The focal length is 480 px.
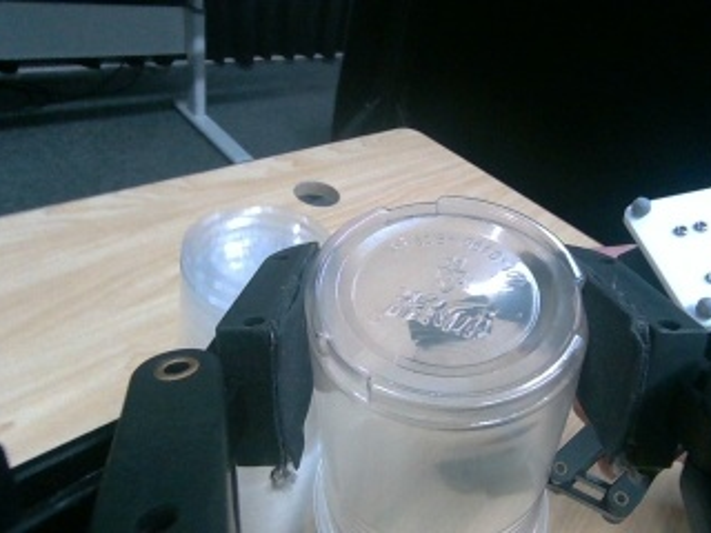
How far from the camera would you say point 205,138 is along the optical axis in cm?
176.0

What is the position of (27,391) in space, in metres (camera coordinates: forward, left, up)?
(0.303, 0.195, -0.075)

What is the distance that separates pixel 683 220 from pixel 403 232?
0.12 m

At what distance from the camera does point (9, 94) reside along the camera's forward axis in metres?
1.73

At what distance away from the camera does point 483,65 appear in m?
1.22

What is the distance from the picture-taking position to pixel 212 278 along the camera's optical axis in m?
0.15

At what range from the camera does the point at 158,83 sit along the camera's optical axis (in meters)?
2.03

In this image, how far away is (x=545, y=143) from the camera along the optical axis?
1084mm

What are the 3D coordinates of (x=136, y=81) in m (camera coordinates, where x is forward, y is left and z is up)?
(2.002, 0.873, 0.745)

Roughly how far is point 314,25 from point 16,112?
1.43 metres

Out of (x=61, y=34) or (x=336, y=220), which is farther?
(x=61, y=34)

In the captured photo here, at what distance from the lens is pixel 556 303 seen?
0.294ft

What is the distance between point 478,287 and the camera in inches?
3.71

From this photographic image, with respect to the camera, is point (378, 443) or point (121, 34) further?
point (121, 34)

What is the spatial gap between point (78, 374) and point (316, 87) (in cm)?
225.0

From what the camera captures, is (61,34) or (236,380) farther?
(61,34)

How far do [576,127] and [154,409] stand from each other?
111.2 cm
